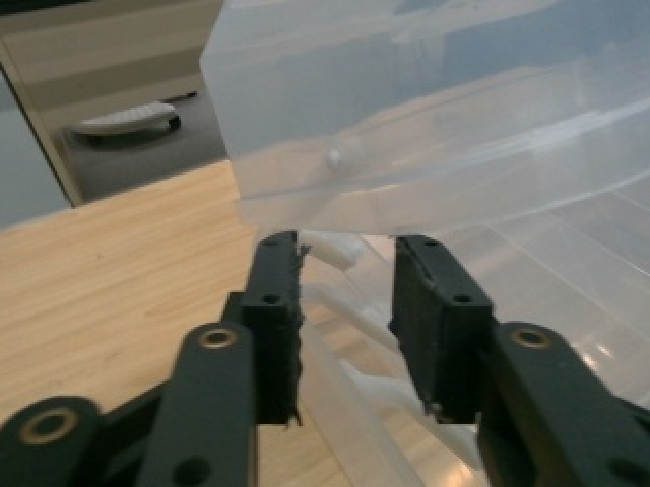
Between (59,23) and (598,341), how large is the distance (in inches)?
52.79

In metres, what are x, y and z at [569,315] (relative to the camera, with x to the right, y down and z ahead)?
(0.165, 0.049, 0.306)

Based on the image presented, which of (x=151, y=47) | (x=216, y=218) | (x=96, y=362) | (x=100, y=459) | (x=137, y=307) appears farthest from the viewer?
(x=151, y=47)

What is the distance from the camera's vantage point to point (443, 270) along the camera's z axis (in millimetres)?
87

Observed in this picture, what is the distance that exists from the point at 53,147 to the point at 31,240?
1022 millimetres

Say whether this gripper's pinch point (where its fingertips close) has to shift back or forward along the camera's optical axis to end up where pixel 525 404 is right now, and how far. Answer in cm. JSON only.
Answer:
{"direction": "back", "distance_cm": 5.5}

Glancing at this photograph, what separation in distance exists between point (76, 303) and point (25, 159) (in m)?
1.119

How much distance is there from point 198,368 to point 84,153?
78.01 inches

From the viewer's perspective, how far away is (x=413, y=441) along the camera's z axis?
0.816 feet

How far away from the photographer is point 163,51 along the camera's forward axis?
1260mm

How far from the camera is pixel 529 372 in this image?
6.3 cm

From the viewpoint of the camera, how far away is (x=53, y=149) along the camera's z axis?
123.2cm

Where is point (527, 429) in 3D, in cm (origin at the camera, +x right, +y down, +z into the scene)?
(2.6, 2.4, 5.8)

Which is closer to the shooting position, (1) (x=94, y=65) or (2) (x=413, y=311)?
(2) (x=413, y=311)

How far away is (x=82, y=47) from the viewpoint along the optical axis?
114.9 centimetres

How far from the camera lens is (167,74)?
51.10 inches

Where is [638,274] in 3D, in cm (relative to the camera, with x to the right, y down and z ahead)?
(22.8, 2.3, 33.2)

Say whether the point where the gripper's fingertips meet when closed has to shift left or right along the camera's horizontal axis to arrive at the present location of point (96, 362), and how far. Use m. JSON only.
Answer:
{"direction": "left", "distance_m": 0.160}

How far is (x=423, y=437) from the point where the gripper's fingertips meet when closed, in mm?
178

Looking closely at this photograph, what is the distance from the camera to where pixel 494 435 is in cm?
7.1

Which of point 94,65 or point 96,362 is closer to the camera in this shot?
point 96,362

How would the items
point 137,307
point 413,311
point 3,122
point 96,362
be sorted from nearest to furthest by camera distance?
point 413,311 → point 96,362 → point 137,307 → point 3,122

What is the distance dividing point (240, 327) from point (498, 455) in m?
0.044

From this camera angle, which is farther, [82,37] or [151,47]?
[151,47]

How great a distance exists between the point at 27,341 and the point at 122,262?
0.304 feet

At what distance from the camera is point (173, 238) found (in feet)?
1.281

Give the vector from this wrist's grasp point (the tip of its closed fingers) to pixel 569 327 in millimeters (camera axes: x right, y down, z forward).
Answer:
(158, 49, 186)
